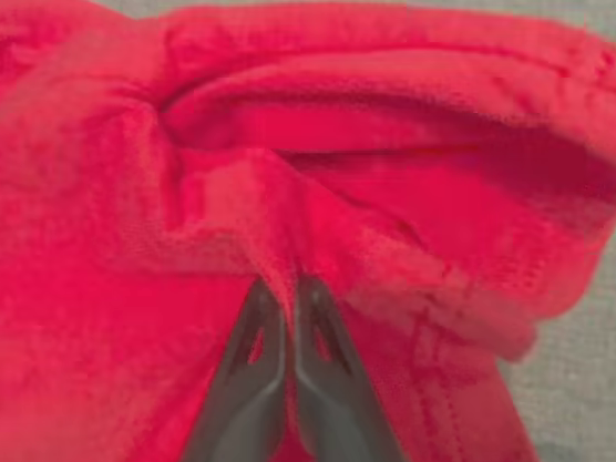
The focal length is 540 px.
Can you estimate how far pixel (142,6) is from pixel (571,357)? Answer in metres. 0.167
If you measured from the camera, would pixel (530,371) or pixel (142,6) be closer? pixel (530,371)
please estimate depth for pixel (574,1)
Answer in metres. 0.159
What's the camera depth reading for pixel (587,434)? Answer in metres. 0.123
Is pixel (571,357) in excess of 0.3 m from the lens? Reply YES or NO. NO
